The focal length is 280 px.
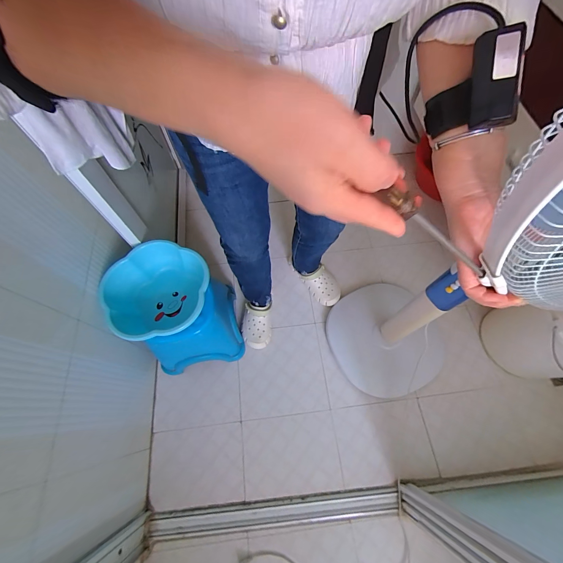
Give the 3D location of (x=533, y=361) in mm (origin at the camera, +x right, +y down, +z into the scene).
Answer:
(854, 270, 931)

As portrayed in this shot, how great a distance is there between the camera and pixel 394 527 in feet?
2.575

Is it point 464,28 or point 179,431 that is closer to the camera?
point 464,28

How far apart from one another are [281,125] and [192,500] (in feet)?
3.347

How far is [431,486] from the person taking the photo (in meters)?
0.789

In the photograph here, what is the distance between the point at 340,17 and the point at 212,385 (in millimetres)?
968

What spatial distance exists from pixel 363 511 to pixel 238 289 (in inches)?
32.12

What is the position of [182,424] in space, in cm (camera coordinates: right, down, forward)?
(-31.8, 46.0, 88.2)

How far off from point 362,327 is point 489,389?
47.2cm

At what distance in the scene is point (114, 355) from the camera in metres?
0.786

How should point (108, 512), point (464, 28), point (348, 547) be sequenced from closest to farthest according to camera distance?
point (464, 28), point (108, 512), point (348, 547)

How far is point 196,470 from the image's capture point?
32.52 inches

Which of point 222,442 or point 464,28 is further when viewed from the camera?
point 222,442

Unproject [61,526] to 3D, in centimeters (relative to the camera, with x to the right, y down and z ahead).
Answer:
(-41.1, 45.7, 51.4)

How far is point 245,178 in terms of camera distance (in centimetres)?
50.2

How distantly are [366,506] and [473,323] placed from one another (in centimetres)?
71.9

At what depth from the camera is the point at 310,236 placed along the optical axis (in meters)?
0.711

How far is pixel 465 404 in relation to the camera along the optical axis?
0.929m

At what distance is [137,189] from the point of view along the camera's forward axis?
78.8 cm

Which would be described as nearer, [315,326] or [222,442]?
[222,442]

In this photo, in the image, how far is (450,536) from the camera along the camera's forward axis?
0.571m

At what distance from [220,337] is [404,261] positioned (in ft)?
2.631

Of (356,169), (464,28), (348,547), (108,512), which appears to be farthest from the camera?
(348,547)
